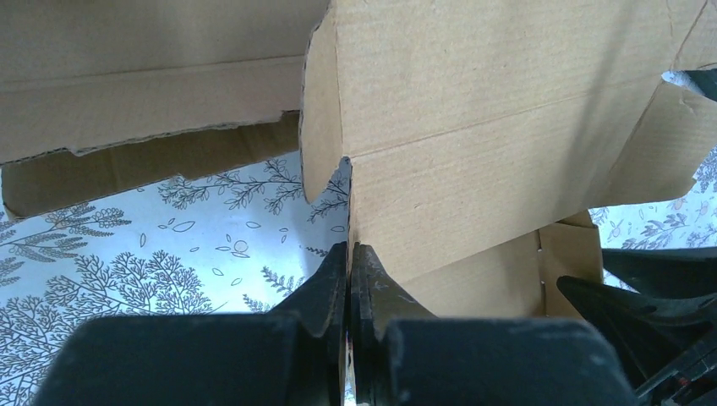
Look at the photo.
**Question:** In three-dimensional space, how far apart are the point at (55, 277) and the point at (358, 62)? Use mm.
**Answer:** 181 millimeters

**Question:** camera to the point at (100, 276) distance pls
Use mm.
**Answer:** 184 millimeters

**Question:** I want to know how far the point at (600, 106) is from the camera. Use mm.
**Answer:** 176 millimeters

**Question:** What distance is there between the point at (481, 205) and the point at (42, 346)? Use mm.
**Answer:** 231 millimeters

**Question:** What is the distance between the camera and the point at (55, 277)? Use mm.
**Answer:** 177 millimeters

